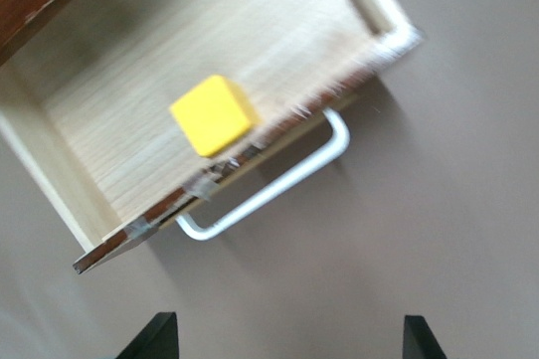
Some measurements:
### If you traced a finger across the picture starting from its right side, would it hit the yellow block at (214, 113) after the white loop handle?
Yes

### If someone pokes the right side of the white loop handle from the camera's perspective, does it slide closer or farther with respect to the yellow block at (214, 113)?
Closer

